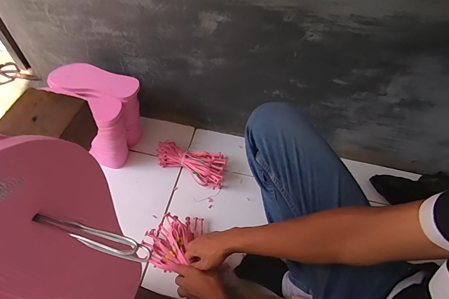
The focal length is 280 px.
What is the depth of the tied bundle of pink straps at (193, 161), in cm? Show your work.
Opposite edges: (157, 154), (224, 170)
Physical size ≈ 20.2 cm
Size in the image = √((224 - 157)² + (170 - 154)²) = 69 px
Depth = focal length × physical size / size in the image = 280 × 20.2 / 69 = 82.0 cm
